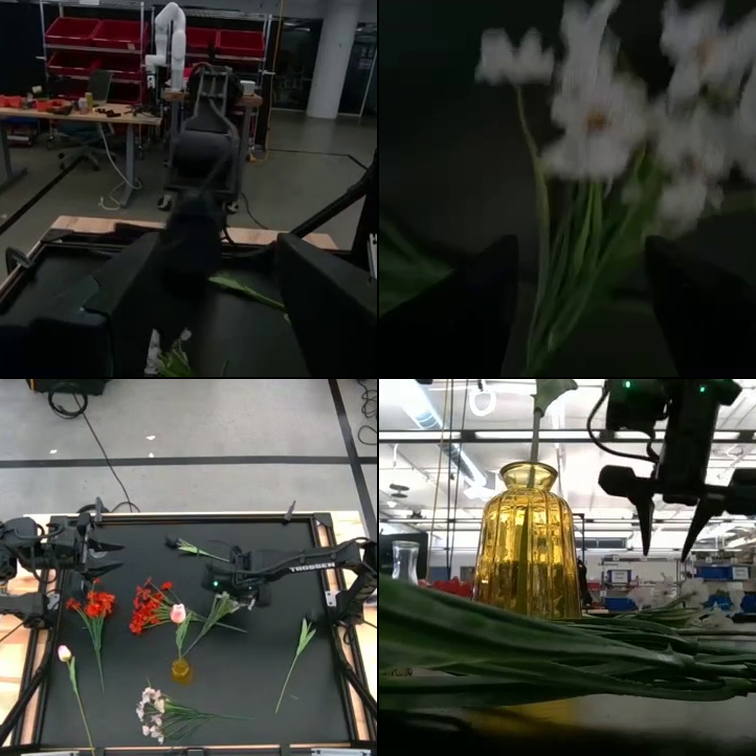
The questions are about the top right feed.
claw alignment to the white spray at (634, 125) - 1.3 inches right, 1.0 inches up.
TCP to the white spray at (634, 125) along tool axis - 3.3 inches.
